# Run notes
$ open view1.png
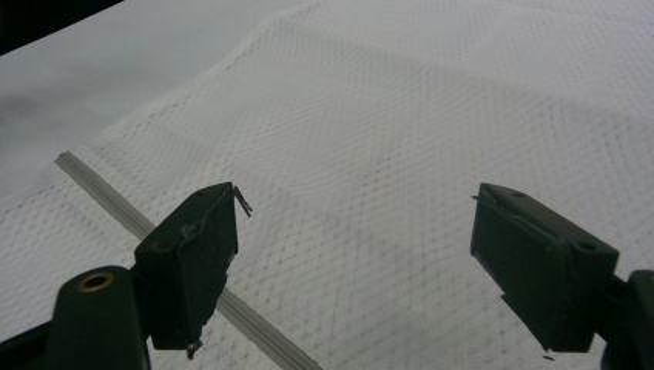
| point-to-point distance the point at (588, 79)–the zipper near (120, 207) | 34.6 cm |
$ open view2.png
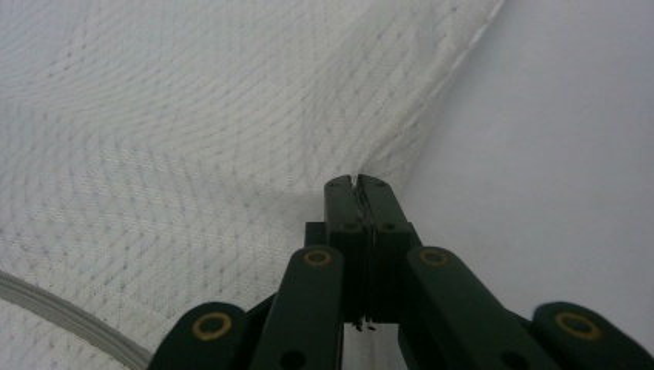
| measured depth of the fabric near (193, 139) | 14.4 cm |
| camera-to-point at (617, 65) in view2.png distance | 14.0 cm |
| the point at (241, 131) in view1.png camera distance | 25.4 cm |
